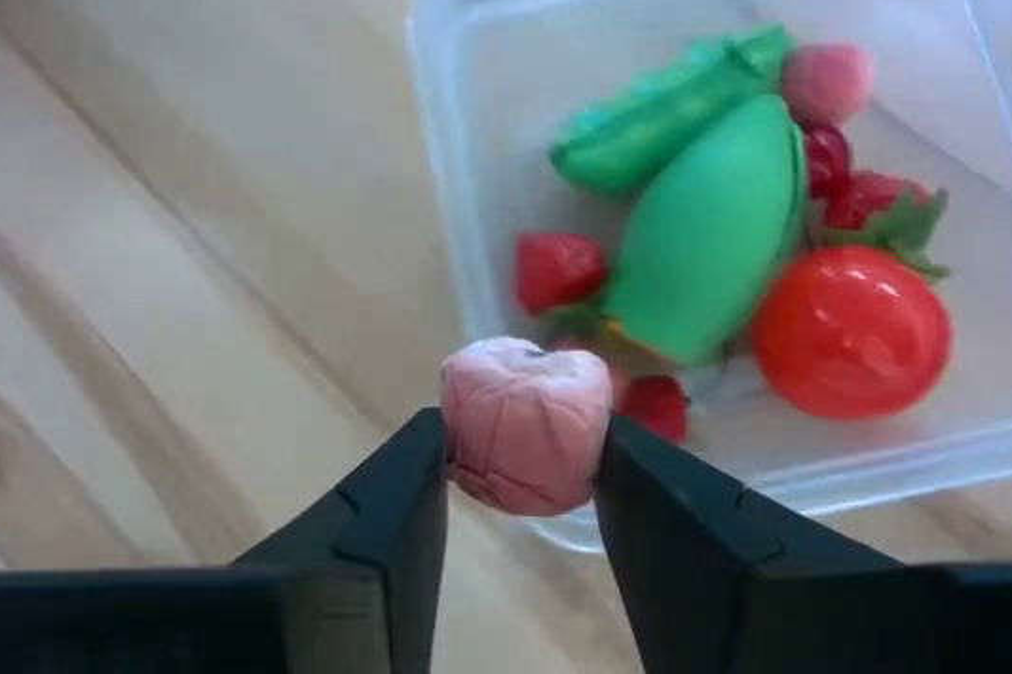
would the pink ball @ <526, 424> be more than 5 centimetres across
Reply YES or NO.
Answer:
NO
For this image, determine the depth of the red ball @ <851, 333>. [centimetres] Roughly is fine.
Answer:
Roughly 18 centimetres from the viewpoint.
